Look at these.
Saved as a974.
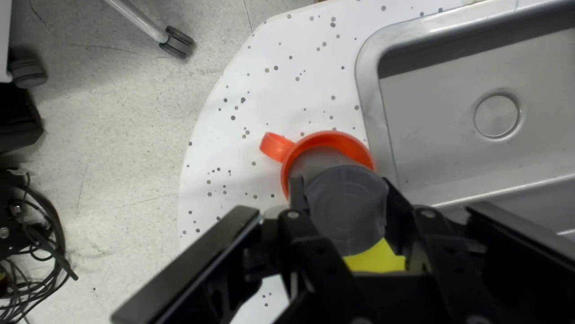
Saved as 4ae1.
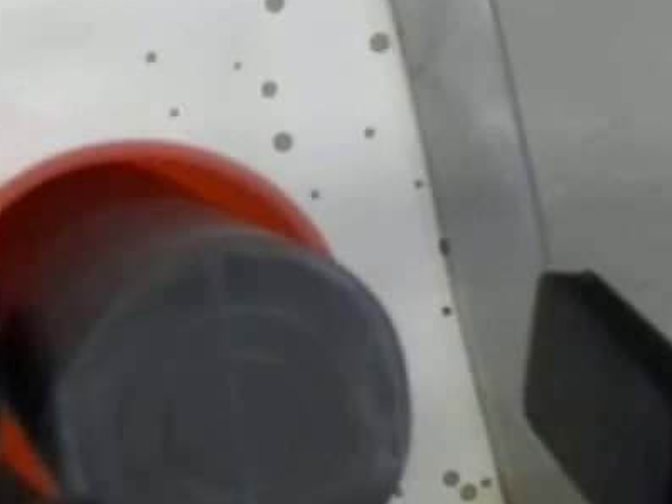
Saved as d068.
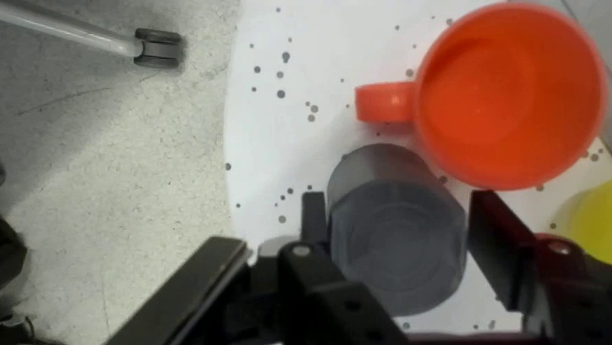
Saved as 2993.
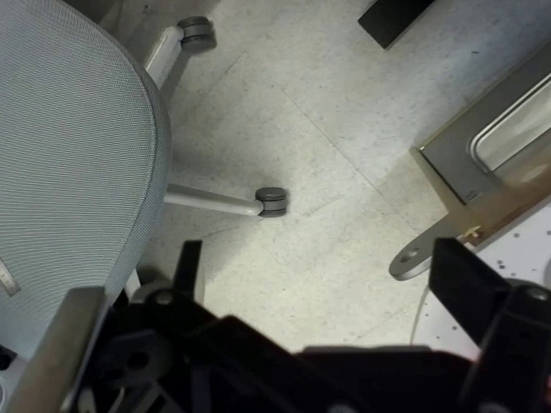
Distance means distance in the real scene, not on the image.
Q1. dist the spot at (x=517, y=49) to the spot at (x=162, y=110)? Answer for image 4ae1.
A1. roughly 97 millimeters

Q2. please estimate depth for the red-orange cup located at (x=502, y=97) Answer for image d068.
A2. Somewhere near 183 millimeters.

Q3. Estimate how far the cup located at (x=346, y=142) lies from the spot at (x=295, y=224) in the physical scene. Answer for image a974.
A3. Around 109 millimeters, point to point.

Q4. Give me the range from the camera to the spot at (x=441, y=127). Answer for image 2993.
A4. Close to 742 millimeters.

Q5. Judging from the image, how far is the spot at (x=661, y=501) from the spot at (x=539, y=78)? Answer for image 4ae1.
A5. The distance is about 140 millimeters.

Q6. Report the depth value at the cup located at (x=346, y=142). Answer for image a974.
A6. It's 215 millimeters away.

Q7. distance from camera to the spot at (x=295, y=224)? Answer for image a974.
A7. Its depth is about 118 millimeters.

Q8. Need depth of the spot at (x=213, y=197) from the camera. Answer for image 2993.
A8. The camera is 806 millimeters from the spot at (x=213, y=197).

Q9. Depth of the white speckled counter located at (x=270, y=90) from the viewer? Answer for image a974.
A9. It's roughly 231 millimeters from the lens.

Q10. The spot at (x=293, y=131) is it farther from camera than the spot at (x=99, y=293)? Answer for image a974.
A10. no

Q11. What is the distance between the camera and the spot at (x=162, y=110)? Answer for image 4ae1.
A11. Somewhere near 196 millimeters.

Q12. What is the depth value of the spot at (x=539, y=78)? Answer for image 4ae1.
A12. The spot at (x=539, y=78) sits about 269 millimeters away.

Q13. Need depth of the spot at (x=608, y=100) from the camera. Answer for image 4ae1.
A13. 273 millimeters, roughly.

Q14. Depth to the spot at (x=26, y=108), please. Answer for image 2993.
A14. 449 millimeters, roughly.

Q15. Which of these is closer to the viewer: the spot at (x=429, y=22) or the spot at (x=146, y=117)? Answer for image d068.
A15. That's the spot at (x=429, y=22).

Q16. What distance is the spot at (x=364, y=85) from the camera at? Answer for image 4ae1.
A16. It's about 202 millimeters away.

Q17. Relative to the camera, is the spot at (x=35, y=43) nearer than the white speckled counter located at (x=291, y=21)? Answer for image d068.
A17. no

